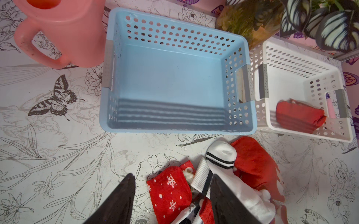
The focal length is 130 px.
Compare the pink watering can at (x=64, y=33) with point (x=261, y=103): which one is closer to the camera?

the pink watering can at (x=64, y=33)

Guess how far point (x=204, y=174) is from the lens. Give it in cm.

27.5 cm

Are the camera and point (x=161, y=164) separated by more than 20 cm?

yes

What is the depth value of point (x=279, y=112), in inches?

15.3 in

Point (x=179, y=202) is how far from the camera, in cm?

25.1 cm

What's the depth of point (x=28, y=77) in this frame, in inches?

9.6 in

